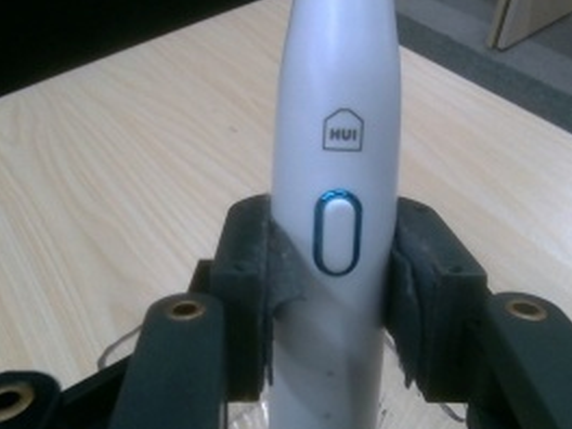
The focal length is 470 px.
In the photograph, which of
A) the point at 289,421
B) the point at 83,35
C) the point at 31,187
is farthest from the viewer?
the point at 83,35

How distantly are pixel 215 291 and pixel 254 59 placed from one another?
425 mm

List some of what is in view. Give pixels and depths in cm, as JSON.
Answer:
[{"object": "white handle", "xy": [336, 267], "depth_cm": 8.6}]

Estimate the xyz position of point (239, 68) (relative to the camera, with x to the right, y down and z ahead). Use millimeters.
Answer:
(-45, -143, 456)

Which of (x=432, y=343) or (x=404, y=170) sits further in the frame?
(x=404, y=170)

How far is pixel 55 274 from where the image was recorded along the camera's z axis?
1.005 feet

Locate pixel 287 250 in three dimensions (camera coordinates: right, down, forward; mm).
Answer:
(0, 7, 89)

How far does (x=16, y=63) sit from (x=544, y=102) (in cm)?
137.6

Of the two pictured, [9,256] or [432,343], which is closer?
[432,343]

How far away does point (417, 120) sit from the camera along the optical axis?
0.394 meters

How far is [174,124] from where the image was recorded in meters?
0.403

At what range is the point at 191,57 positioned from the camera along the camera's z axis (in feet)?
1.552

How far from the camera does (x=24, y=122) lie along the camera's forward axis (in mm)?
416

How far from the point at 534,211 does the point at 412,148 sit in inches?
3.88

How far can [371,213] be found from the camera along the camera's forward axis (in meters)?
0.085

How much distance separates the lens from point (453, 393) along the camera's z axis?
0.078 meters

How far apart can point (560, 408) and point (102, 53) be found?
23.00 inches

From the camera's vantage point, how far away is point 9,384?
0.198 ft
